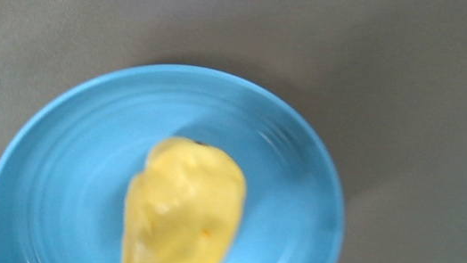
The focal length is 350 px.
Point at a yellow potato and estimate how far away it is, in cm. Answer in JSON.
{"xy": [184, 223], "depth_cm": 16.0}
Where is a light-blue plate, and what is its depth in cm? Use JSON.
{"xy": [49, 190], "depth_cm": 19.2}
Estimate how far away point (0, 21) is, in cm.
17.0
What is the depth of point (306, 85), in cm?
20.1
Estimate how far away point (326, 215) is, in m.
0.208
